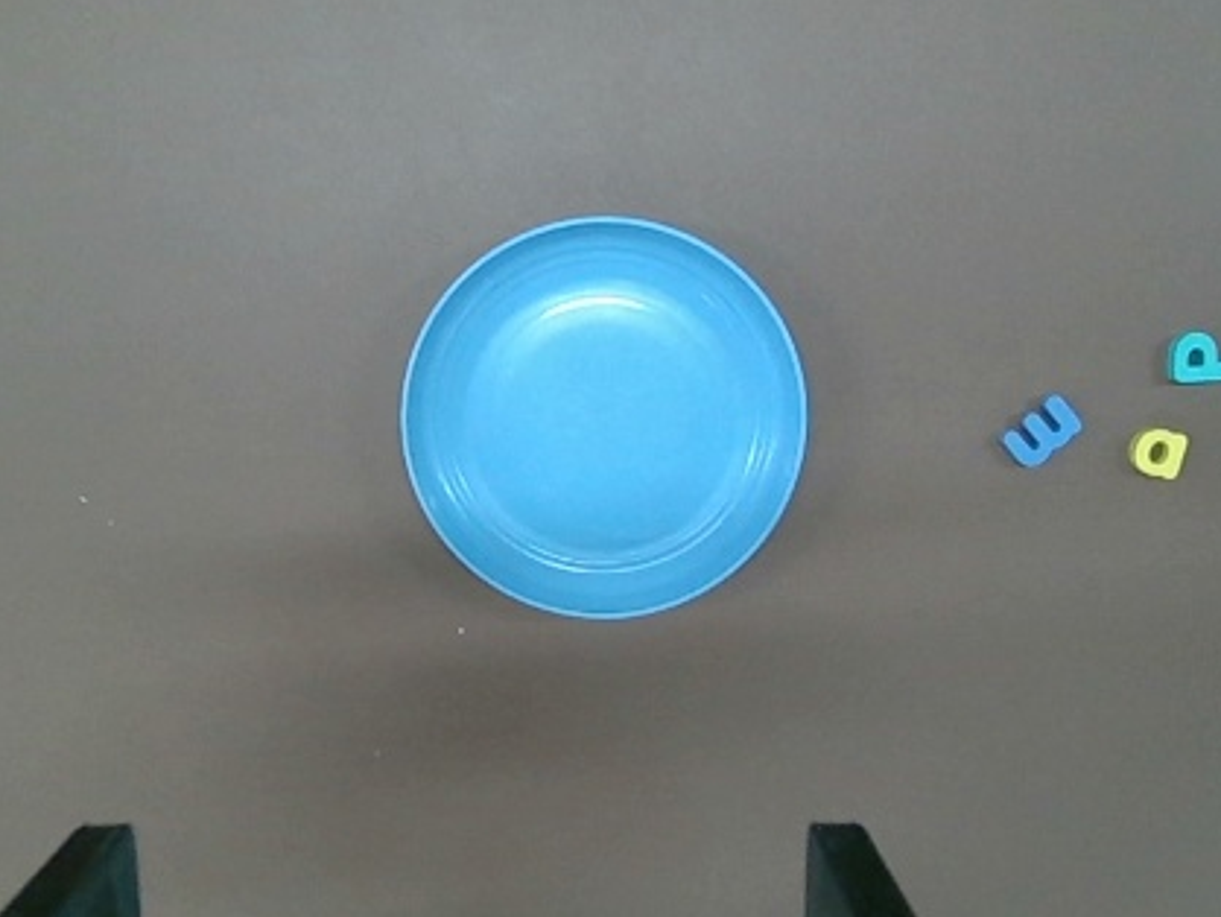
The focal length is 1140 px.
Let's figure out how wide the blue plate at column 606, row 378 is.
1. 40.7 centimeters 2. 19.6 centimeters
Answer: 2. 19.6 centimeters
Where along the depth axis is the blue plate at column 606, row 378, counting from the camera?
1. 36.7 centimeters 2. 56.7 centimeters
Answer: 2. 56.7 centimeters
